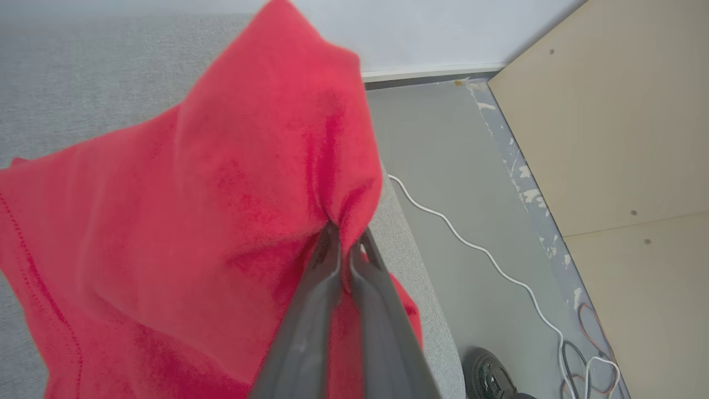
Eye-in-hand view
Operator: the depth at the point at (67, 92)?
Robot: 0.198 metres
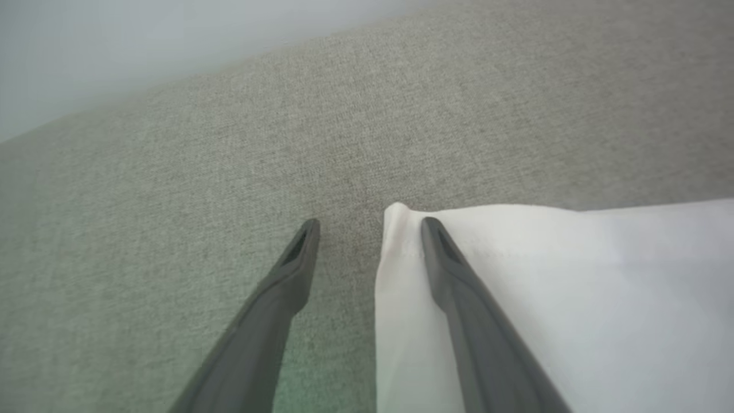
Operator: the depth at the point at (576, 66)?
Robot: 0.110 metres
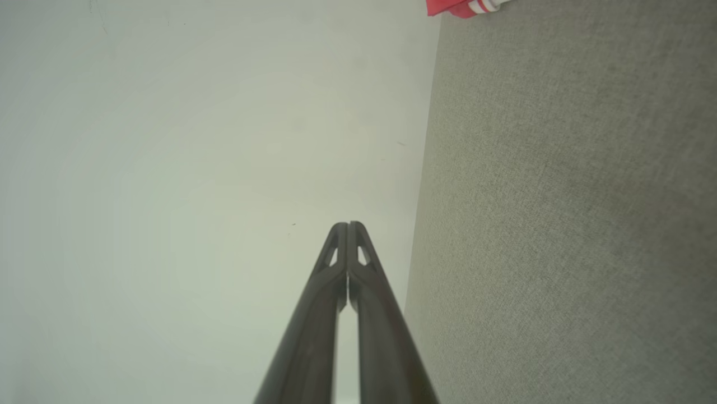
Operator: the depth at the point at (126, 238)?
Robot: 0.470 metres
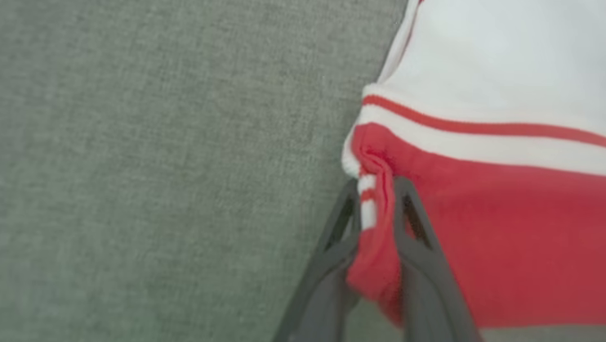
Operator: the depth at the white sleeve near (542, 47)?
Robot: 0.137 metres
